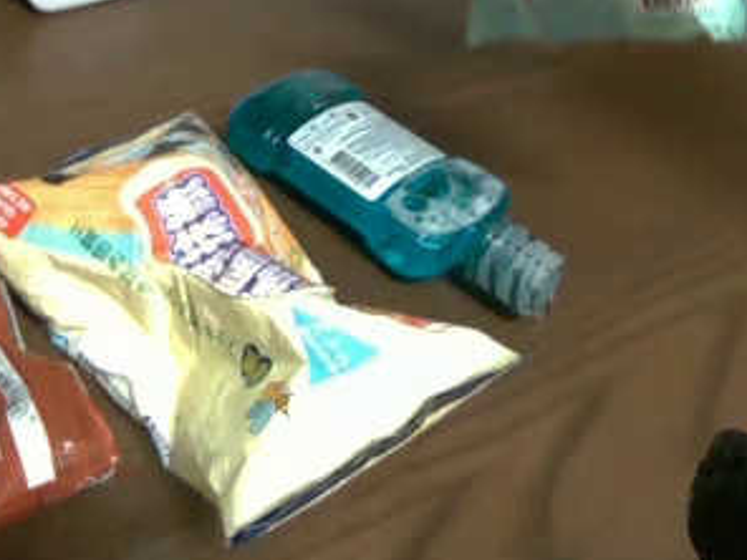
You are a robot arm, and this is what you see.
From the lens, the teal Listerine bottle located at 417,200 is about 0.367 meters away.
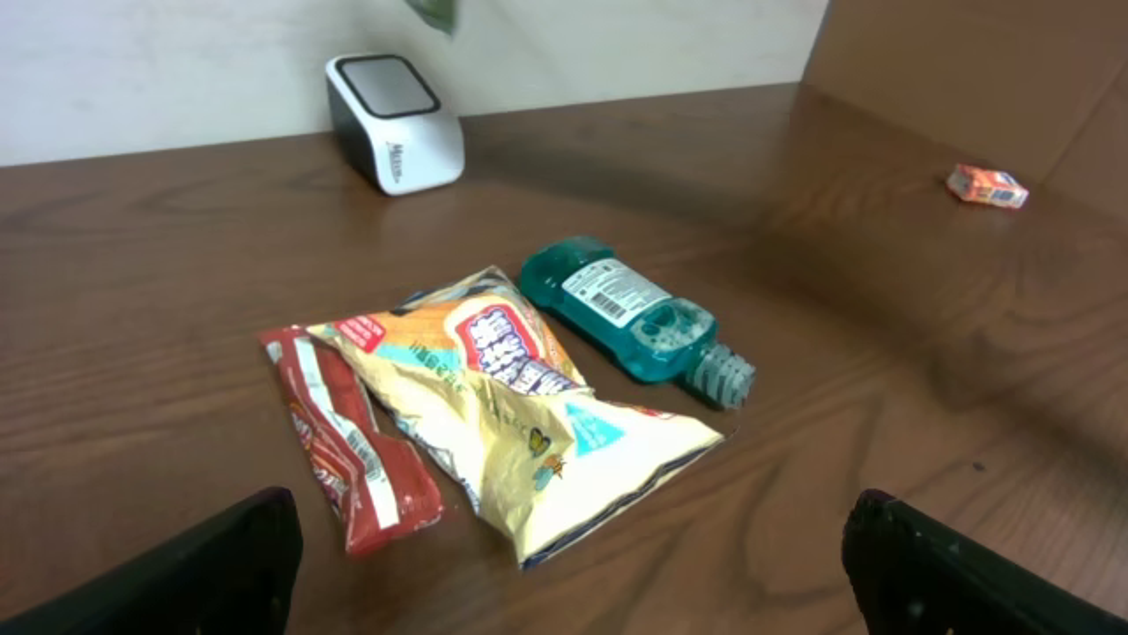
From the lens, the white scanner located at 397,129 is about 0.491 meters away.
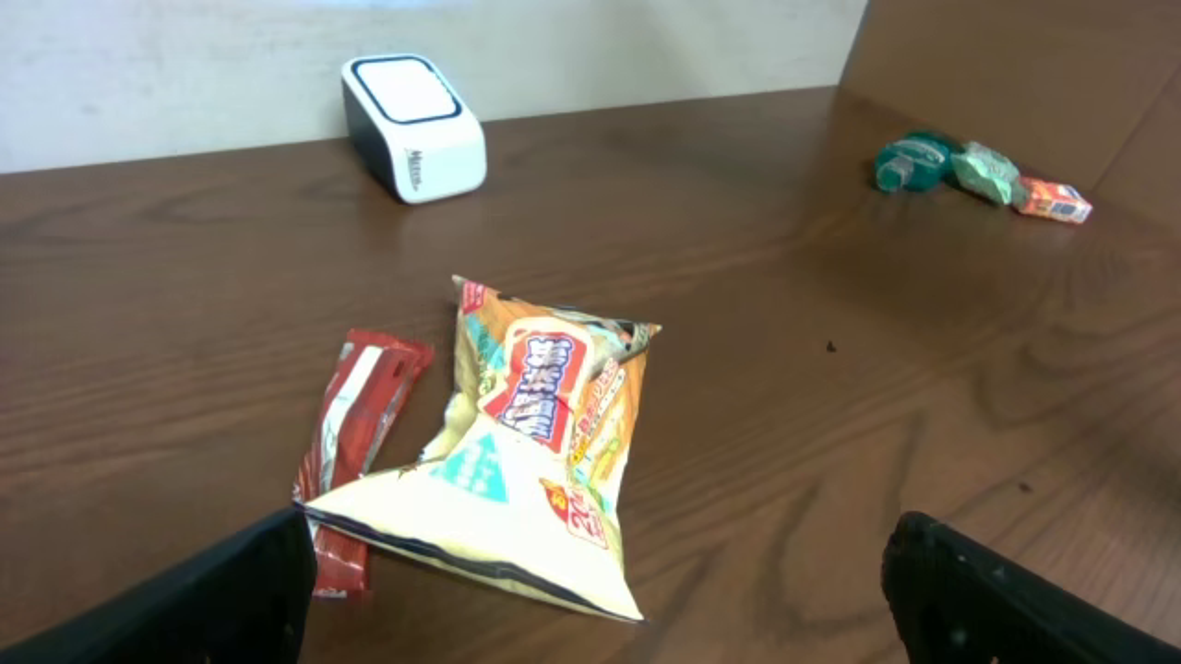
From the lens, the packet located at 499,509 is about 0.231 meters away.
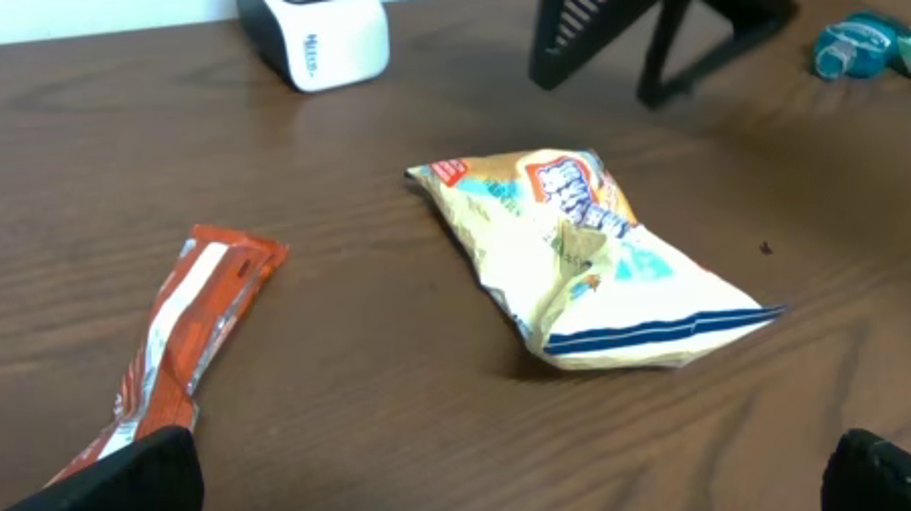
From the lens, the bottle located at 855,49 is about 0.692 meters away.
